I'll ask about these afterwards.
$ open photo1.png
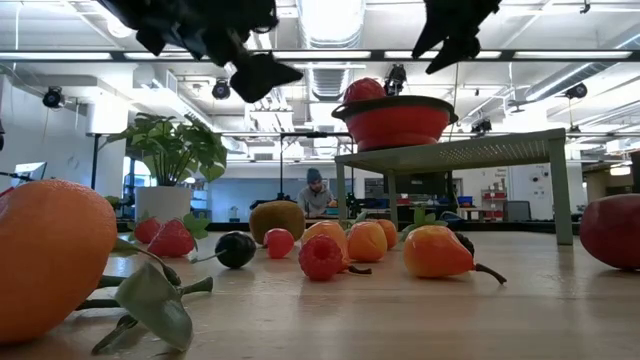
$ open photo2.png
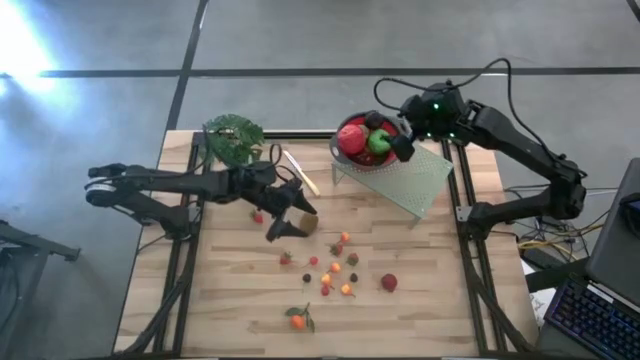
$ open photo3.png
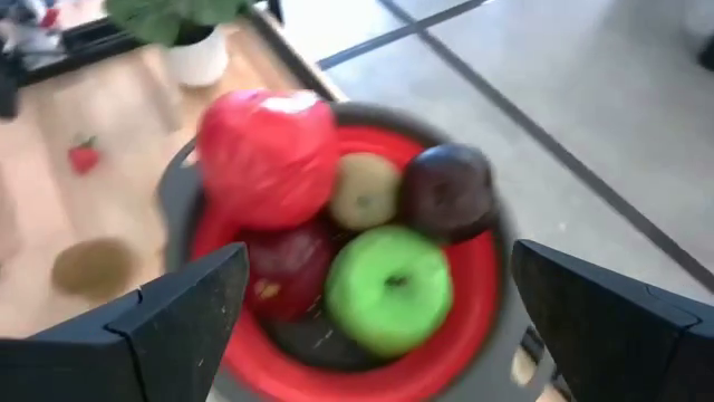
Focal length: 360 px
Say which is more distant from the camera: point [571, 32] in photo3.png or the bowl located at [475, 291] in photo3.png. Point [571, 32] in photo3.png.
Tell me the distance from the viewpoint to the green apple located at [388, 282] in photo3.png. 0.207 meters.
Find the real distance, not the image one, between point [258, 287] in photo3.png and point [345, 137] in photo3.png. 0.115 meters.
